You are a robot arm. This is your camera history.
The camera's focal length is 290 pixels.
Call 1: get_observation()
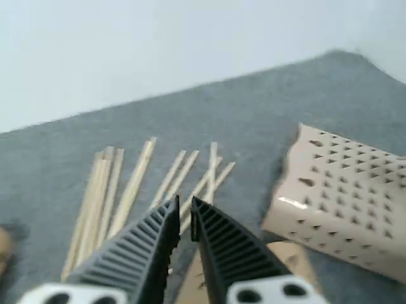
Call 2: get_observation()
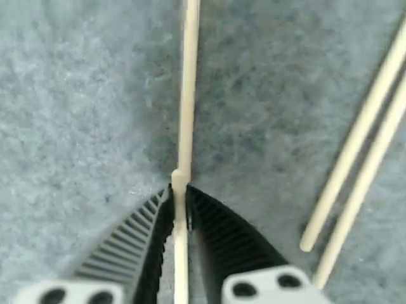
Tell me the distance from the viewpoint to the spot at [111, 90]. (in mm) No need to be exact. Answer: ~124 mm
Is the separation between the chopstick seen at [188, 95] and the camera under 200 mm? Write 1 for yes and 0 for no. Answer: 1
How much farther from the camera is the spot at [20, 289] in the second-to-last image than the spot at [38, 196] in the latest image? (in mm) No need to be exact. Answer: 139 mm
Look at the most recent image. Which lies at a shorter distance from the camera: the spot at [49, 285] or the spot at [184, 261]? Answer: The spot at [49, 285]
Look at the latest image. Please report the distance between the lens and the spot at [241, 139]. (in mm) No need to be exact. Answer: ~127 mm
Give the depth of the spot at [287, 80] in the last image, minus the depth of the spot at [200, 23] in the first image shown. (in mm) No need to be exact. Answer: -339 mm
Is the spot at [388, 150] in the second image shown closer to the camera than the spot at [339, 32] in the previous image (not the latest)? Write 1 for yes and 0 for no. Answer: 1
